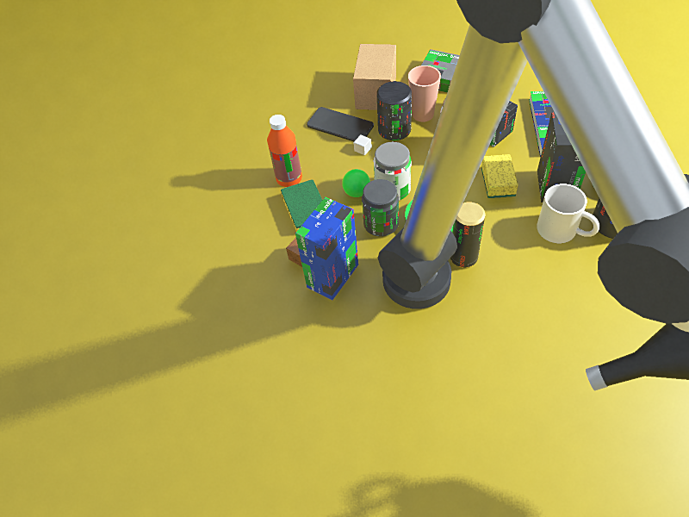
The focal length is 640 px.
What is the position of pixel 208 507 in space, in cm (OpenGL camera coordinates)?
(-20.8, -38.0, -97.8)

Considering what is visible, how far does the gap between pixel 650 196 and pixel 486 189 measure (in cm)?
74.8

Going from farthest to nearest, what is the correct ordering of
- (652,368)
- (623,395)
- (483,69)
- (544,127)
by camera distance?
(544,127)
(623,395)
(652,368)
(483,69)

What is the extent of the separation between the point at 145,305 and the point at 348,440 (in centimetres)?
46.9

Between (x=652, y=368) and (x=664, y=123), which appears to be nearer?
(x=652, y=368)

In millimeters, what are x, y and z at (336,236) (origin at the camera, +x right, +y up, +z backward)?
(-14, 37, -1074)

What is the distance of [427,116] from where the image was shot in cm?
143.0

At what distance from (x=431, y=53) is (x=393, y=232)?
524 millimetres

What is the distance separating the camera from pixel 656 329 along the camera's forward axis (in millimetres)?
1099

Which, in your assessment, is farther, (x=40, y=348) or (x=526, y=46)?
(x=40, y=348)

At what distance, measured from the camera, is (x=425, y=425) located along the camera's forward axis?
3.376ft

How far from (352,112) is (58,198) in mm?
677

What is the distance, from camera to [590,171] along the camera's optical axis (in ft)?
1.968

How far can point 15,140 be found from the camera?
150.5cm

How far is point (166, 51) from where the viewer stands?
1.666 meters

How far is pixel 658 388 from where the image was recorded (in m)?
1.037

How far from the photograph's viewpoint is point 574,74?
0.578 metres

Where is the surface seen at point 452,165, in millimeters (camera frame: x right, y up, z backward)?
(142, 121, -837)

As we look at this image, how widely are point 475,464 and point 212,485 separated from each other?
411 mm

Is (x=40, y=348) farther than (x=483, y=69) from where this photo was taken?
Yes

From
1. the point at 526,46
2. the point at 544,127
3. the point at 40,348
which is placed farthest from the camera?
the point at 544,127

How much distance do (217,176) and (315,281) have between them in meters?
0.388

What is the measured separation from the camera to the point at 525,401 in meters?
1.041
